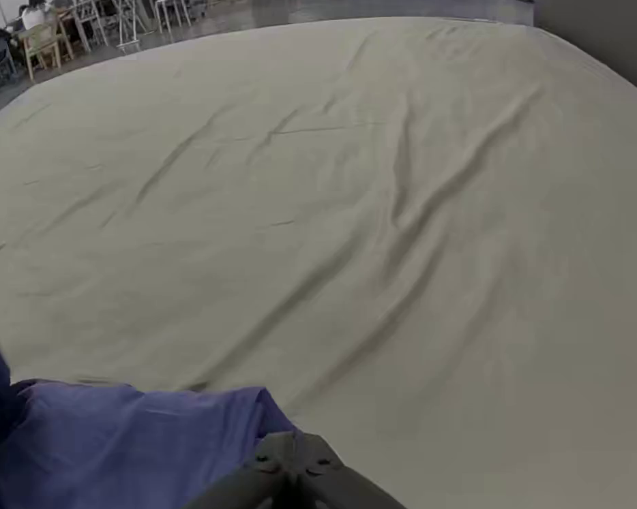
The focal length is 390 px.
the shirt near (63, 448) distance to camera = 0.166 meters
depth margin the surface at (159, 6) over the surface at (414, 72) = 3.441 meters
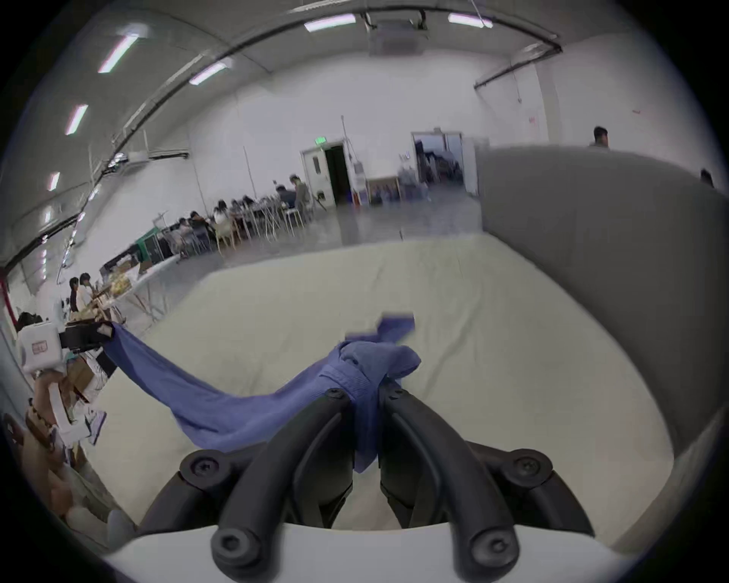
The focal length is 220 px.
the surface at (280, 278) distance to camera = 1.028 meters
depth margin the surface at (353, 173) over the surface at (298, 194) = 1.355 meters
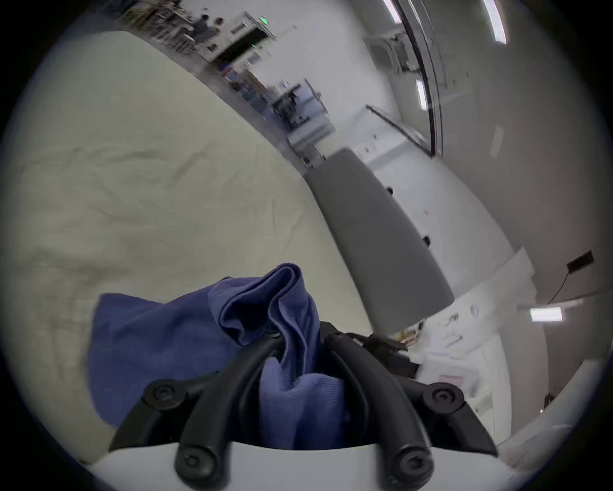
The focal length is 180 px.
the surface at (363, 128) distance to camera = 7.239 meters
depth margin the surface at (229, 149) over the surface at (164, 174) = 0.311 meters
